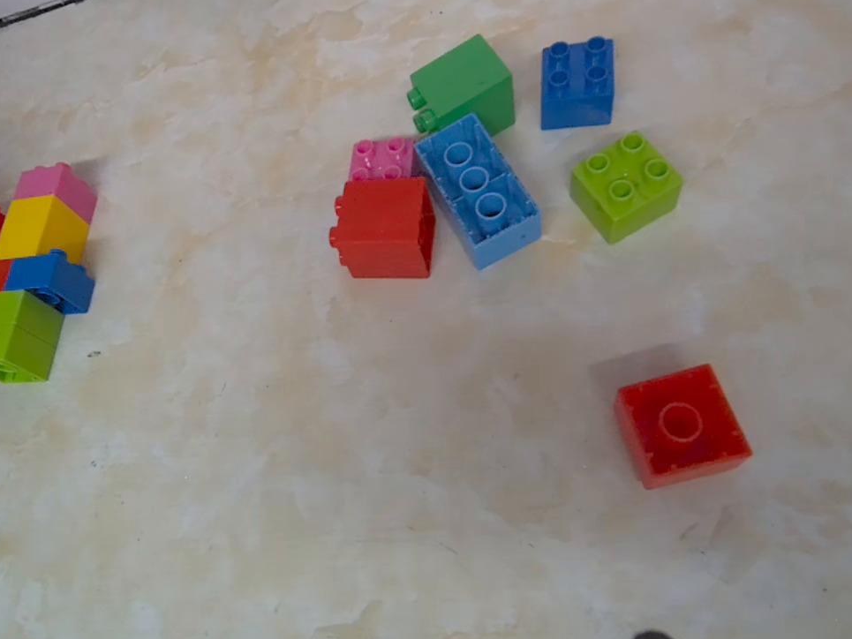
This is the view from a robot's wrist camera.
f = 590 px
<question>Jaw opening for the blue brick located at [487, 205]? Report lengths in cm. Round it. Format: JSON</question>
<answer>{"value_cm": 4}</answer>
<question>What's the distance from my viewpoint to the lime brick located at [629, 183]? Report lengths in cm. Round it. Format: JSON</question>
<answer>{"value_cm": 25}</answer>
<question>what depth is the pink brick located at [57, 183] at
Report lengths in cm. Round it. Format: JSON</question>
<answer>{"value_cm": 35}</answer>
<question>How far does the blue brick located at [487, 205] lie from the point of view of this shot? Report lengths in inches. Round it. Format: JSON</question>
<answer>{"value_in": 11}</answer>
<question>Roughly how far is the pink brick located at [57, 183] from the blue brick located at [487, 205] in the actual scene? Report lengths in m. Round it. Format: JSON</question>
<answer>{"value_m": 0.25}</answer>
